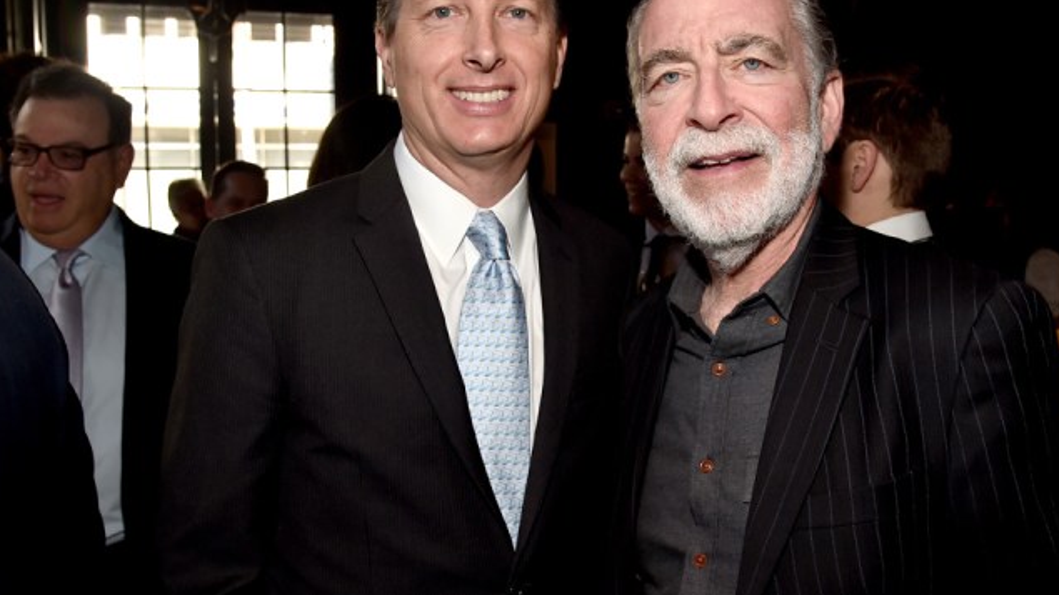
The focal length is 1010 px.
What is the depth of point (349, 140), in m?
2.46
